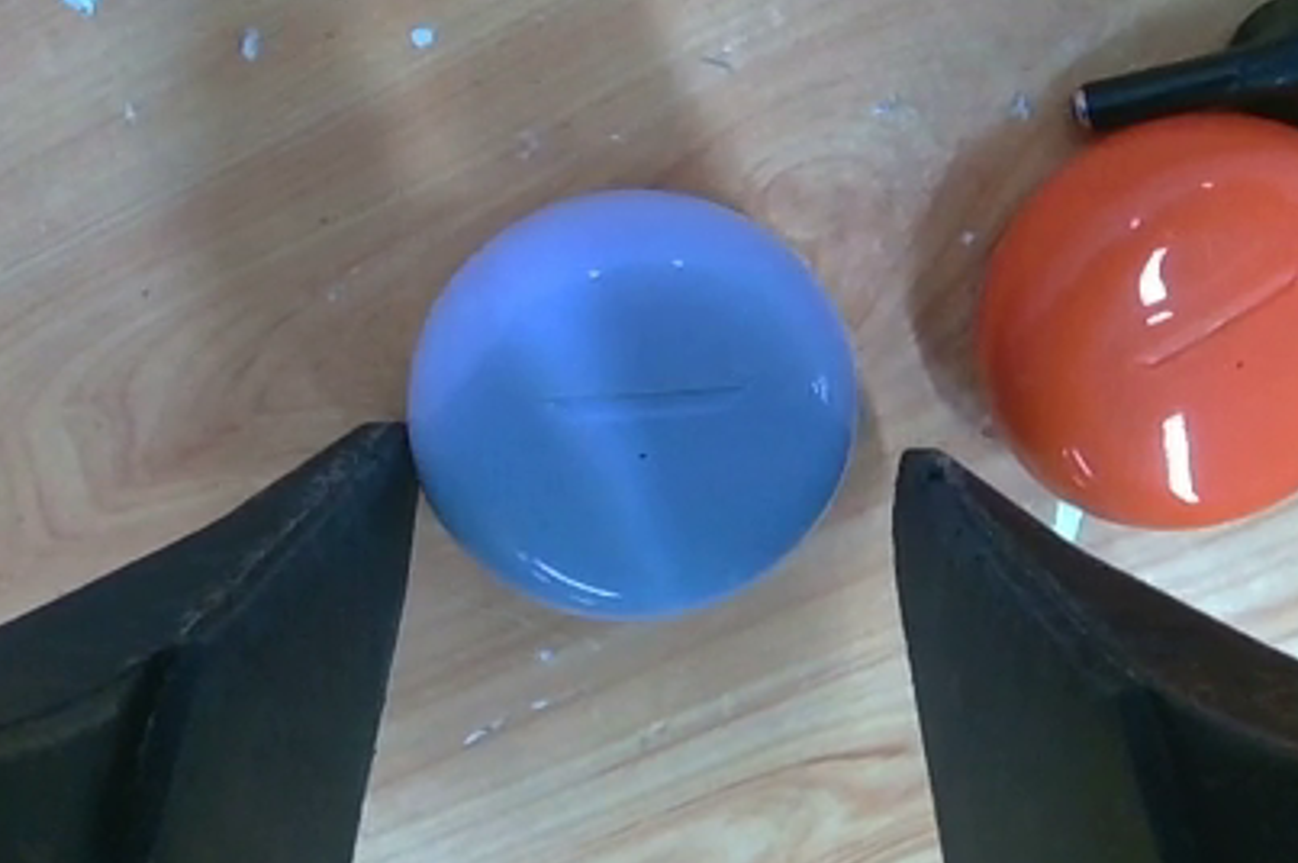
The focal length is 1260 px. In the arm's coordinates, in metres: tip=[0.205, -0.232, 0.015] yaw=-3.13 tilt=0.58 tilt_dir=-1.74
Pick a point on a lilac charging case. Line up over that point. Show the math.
Lilac charging case: pixel (636, 381)
Spot straight below the gripper: (644, 467)
Gap right in the picture ≈ -0.002 m
Gap up in the picture ≈ 0.016 m
Picture right, in the arm's axes = (cos(yaw), sin(yaw)) = (cos(-3.13), sin(-3.13)) = (-1.000, -0.012)
Picture up, in the arm's axes = (-sin(yaw), cos(yaw)) = (0.012, -1.000)
Move = gap right × picture right + gap up × picture up = -0.002 × (-1.000, -0.012) + 0.016 × (0.012, -1.000) = (0.002, -0.016) m
Goal = tip + move = (0.205, -0.232) + (0.002, -0.016) = (0.207, -0.248) m
Distance to move = √(0.002² + (-0.016)²) = 0.016 m
Lined up already (within 0.02 m)? 0.016 < 0.02, so yes
